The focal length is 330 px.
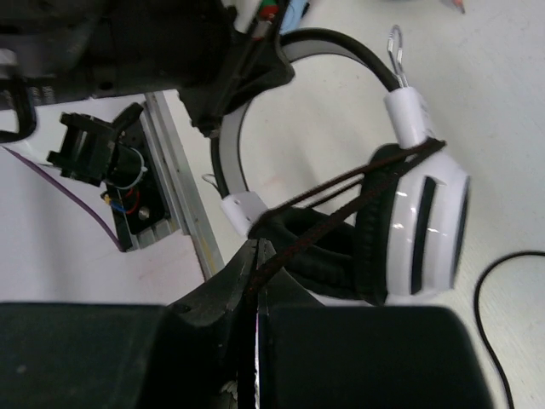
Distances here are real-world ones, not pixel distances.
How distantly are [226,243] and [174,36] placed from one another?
0.322 m

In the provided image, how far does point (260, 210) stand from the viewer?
0.272m

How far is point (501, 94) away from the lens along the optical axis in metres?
0.364

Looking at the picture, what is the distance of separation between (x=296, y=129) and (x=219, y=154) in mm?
203

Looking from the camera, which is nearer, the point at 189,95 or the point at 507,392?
the point at 189,95

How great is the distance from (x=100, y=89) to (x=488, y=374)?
40.0 cm

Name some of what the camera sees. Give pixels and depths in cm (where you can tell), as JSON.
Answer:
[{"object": "thin black cable", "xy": [345, 187]}, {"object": "headphones", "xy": [426, 213], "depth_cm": 18.2}]

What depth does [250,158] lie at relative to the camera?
1.513 ft

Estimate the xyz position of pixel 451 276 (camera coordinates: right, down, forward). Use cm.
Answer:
(10.0, 3.8, 18.6)

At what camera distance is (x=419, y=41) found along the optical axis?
406 millimetres

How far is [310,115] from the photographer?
440 mm

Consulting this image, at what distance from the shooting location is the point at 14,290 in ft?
1.916

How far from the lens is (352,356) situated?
3.1 cm

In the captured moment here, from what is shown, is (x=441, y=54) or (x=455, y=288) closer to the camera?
(x=455, y=288)

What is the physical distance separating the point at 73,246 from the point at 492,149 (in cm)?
61.5

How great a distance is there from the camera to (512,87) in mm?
361

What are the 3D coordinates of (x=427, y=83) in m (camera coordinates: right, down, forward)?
(0.185, -0.149, 0.394)
